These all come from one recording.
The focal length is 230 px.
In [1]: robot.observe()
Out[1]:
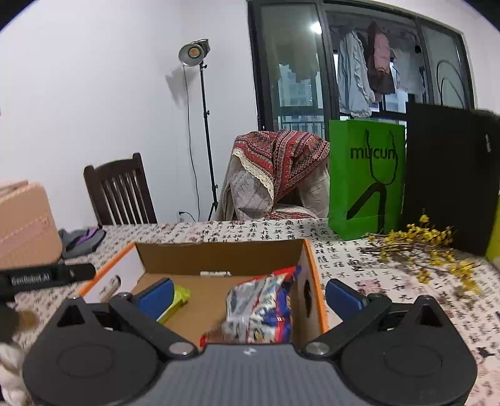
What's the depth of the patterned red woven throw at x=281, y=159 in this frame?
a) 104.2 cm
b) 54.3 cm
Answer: a
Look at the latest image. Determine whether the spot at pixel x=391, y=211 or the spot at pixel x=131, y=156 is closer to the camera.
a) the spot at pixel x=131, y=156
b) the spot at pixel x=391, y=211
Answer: b
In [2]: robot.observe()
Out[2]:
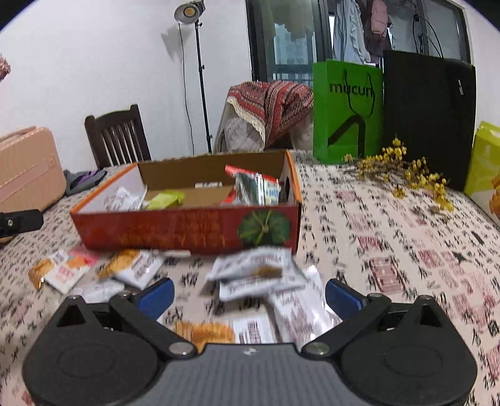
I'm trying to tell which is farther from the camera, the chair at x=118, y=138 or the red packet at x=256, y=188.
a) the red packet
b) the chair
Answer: b
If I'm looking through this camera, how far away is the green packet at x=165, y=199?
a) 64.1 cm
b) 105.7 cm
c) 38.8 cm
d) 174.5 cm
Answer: c
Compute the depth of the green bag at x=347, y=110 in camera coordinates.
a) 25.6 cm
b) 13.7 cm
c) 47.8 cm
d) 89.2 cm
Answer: c
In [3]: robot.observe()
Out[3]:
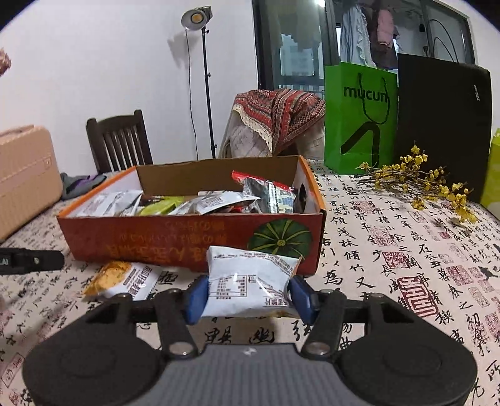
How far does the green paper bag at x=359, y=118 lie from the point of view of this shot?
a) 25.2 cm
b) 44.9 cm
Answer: b
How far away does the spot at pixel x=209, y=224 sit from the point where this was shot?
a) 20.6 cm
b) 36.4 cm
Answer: a
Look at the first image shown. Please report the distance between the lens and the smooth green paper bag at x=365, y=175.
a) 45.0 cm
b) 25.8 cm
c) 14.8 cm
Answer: a
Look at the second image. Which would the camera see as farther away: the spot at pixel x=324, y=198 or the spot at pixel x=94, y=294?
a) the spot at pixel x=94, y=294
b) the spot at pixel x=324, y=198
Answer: b
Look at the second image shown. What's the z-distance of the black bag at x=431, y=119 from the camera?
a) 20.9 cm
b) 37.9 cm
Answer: b
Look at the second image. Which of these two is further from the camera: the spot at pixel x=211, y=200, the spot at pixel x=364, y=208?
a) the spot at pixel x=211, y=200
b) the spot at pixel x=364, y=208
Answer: a
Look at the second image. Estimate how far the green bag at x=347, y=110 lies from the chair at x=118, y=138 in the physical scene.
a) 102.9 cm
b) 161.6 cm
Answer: a
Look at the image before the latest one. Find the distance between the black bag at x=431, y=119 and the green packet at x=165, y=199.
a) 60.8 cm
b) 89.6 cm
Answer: a
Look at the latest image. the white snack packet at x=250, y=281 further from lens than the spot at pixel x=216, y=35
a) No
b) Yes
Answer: a
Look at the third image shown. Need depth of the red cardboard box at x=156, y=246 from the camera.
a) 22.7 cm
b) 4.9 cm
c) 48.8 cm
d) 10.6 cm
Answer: a
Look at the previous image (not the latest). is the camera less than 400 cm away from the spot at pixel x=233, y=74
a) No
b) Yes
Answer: b
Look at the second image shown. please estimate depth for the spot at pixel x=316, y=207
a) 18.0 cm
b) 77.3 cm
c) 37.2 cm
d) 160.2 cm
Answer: c
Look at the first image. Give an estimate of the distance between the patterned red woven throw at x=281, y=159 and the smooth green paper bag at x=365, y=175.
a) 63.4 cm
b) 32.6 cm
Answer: a
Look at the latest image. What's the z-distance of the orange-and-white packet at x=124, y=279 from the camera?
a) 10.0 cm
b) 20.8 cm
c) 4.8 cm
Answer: b
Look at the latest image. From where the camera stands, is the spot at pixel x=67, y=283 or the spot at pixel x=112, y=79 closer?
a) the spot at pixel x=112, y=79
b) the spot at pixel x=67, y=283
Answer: b
